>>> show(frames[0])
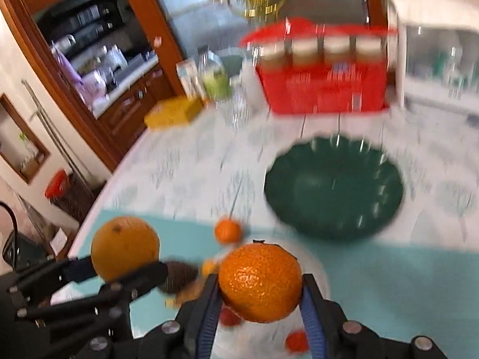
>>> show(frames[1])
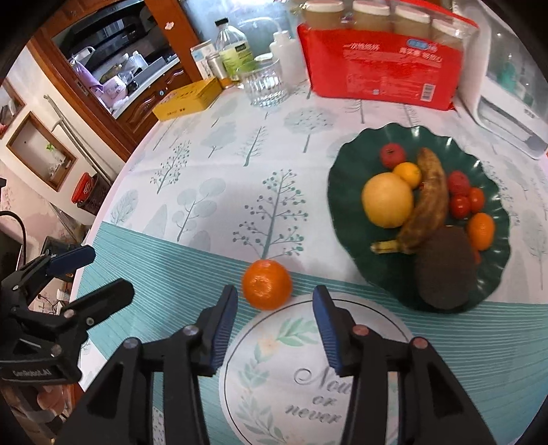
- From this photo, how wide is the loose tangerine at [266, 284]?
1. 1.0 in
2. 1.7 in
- 2. 1.7 in
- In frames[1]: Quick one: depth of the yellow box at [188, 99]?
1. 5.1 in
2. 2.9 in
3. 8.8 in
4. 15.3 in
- 4. 15.3 in
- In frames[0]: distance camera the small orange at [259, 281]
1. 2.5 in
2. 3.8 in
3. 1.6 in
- 2. 3.8 in
